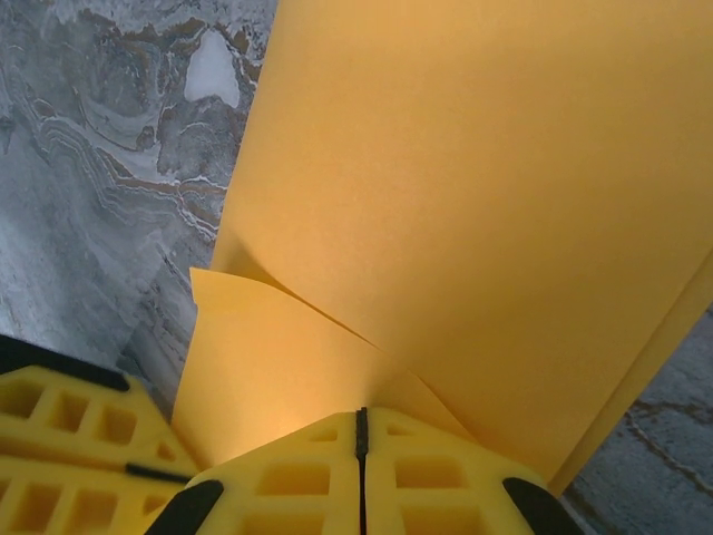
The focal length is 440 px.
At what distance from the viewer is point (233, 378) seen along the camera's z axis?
0.120m

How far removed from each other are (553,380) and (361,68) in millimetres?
69

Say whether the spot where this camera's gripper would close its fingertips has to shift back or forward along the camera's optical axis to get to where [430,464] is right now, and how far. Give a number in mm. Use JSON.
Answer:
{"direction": "back", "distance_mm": 23}

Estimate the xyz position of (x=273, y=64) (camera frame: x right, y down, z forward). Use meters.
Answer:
(-0.019, -0.046, 0.098)

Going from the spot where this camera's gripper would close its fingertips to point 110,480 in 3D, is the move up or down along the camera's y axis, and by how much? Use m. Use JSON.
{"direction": "down", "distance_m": 0.019}

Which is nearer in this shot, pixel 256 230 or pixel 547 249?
pixel 547 249

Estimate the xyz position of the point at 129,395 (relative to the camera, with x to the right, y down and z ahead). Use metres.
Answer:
(-0.068, 0.038, 0.128)

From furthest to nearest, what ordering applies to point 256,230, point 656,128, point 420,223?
point 256,230 → point 420,223 → point 656,128

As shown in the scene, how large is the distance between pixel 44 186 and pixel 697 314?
0.206 m

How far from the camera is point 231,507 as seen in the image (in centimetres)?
5.7

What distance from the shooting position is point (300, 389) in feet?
0.348

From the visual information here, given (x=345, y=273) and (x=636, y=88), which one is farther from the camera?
(x=345, y=273)

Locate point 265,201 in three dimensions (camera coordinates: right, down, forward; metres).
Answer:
(-0.022, -0.016, 0.105)

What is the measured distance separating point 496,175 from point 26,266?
203 mm

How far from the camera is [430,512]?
0.190 ft

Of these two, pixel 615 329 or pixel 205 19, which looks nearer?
pixel 615 329

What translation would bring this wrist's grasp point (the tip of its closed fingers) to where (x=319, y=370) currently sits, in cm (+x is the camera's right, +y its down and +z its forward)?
(-1.0, -1.1, 0.9)

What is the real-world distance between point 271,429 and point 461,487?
0.062 m

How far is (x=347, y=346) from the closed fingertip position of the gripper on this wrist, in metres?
0.019

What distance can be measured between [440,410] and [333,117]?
0.064 metres

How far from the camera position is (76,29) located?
0.466 feet

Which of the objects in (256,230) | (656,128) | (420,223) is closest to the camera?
(656,128)

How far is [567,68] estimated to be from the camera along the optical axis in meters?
0.067

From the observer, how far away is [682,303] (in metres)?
0.063

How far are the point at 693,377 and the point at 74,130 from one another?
18.4cm

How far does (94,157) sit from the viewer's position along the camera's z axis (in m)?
0.146

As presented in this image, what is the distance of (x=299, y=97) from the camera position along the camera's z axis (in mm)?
96
